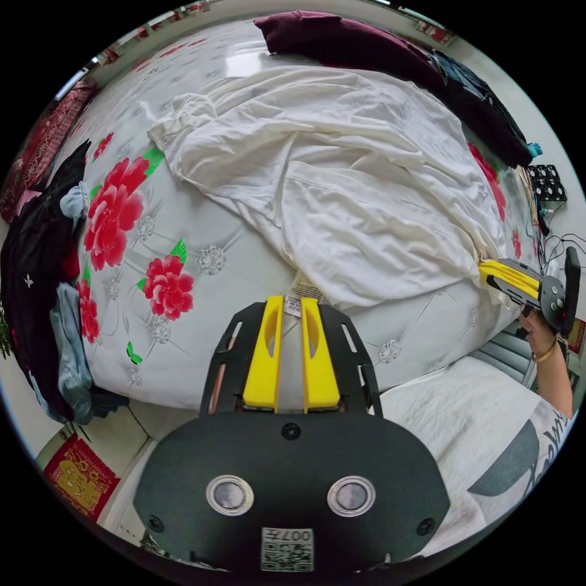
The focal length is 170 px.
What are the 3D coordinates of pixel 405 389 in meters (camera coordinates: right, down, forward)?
(0.201, 0.167, 0.250)

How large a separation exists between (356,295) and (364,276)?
28mm

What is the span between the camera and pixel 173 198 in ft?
0.626

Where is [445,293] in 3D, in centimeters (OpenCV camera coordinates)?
(25.4, -0.8, 22.5)

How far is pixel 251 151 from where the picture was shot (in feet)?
0.588

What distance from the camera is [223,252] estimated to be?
0.206 metres

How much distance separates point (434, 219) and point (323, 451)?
329 mm

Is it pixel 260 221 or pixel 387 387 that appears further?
pixel 387 387

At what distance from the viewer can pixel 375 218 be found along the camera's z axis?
204mm

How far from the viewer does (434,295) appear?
0.224m

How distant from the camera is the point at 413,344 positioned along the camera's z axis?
23.2cm

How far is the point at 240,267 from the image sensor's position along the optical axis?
0.209 metres

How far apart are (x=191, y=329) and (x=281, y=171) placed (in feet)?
0.822

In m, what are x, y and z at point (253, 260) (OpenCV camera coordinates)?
(-0.054, -0.047, 0.209)

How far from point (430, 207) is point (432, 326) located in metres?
0.199

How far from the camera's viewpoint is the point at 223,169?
0.186 m

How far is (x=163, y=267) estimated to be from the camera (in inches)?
8.00

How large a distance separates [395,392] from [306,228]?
1.029 ft

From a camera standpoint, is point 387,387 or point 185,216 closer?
point 185,216

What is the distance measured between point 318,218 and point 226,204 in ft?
0.409
